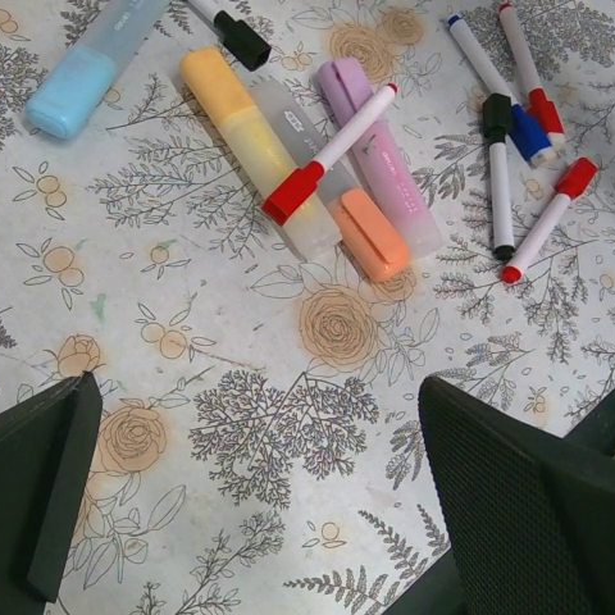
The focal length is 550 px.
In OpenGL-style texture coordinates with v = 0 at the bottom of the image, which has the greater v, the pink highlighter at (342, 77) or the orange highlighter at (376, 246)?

The pink highlighter

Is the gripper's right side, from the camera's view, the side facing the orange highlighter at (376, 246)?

Yes

